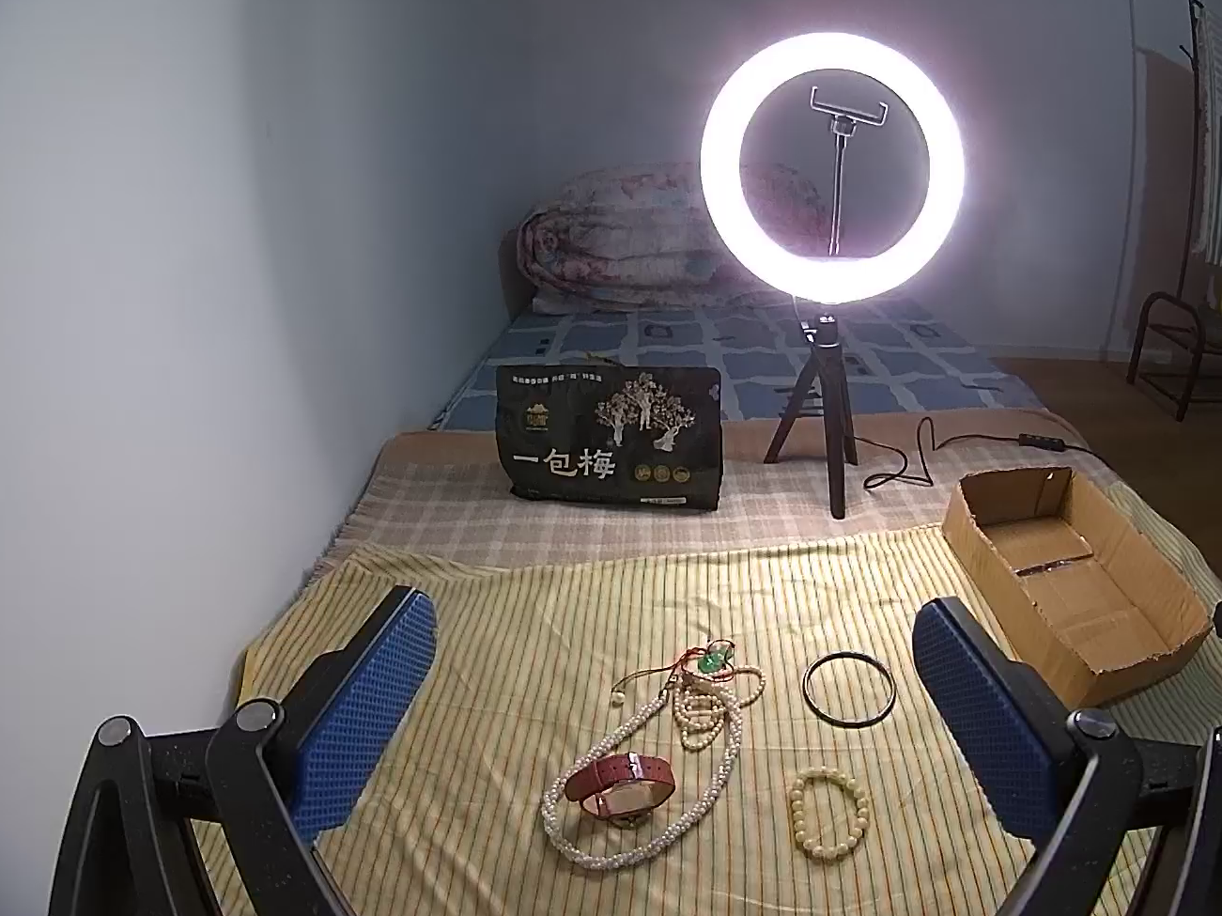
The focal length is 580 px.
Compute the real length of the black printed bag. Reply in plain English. About 0.240 metres.
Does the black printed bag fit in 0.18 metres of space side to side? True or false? true
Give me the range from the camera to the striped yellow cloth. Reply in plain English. The depth is 0.278 metres.
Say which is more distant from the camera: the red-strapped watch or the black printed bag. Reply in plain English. The black printed bag, I'd say.
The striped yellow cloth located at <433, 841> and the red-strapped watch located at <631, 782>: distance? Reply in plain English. Roughly 0.142 metres.
